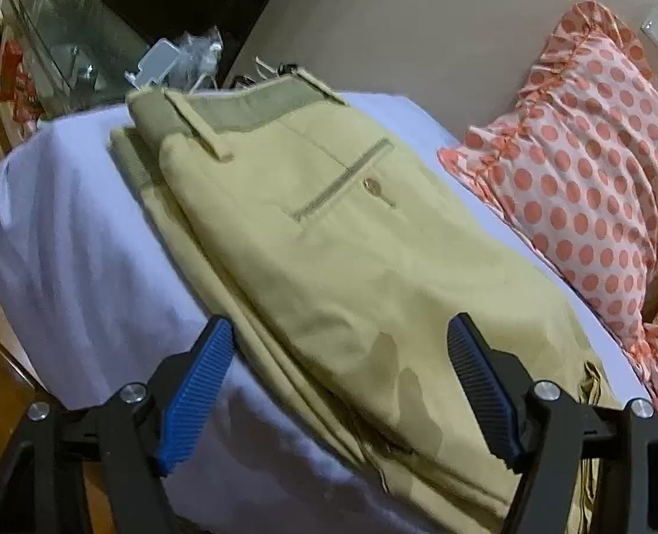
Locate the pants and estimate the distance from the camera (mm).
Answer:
(344, 270), 149 mm
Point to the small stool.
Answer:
I don't see the small stool anywhere in the frame.
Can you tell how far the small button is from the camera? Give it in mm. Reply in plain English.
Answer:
The distance between the camera and the small button comes out to 207 mm.
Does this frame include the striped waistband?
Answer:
no
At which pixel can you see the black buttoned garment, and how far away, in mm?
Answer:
This image doesn't seem to have a black buttoned garment in it.
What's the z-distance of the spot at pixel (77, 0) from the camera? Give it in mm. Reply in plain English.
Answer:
Looking through the camera, the spot at pixel (77, 0) is about 749 mm away.
